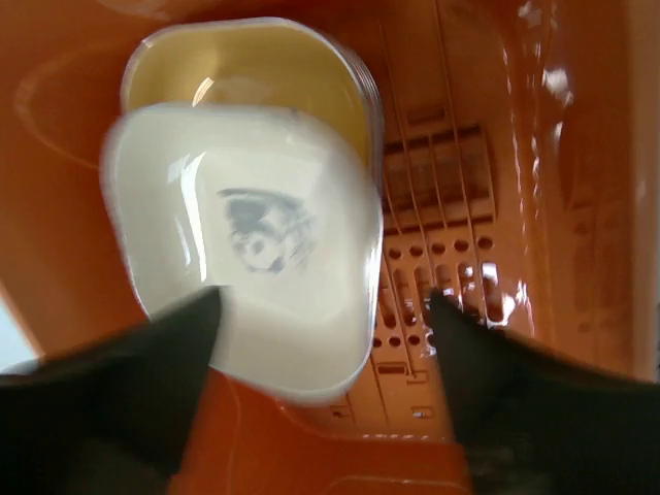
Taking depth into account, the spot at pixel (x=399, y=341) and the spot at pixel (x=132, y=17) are 28.2 cm apart.
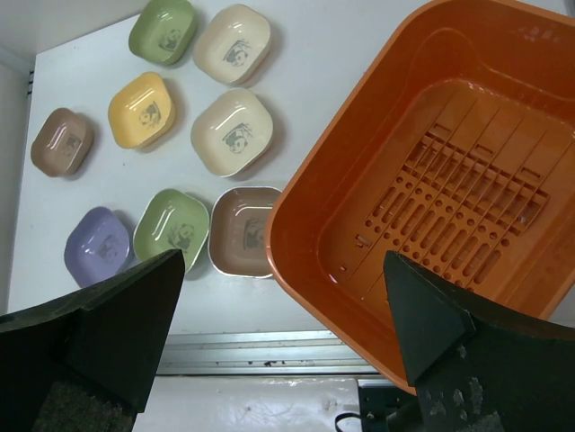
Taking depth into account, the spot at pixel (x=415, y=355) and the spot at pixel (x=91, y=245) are 74.9 cm apart.
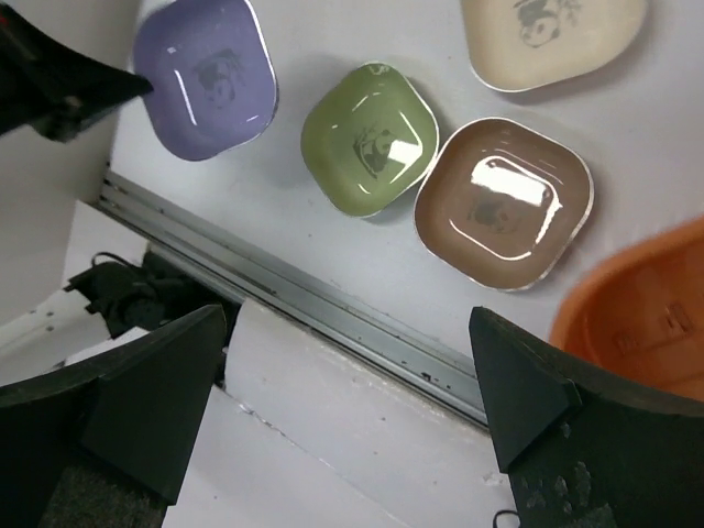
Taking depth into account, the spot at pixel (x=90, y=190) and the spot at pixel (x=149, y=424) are 78.3 cm apart.
